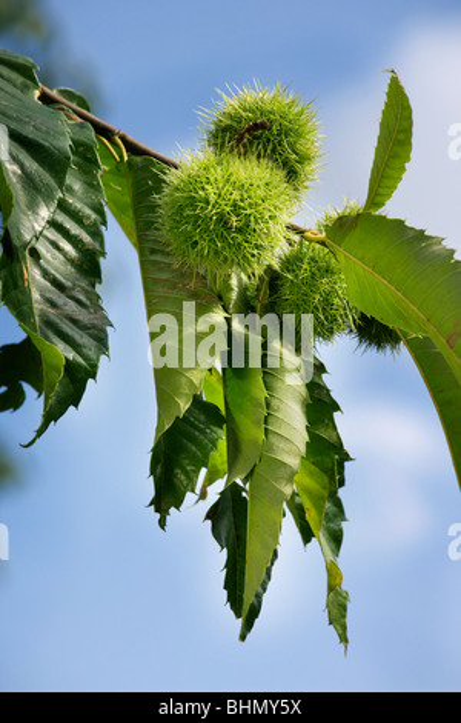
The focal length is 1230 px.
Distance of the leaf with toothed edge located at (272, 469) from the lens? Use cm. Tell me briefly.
Roughly 53.0 cm from the viewpoint.
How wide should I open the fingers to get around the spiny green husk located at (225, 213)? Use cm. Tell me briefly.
Close to 5.5 cm.
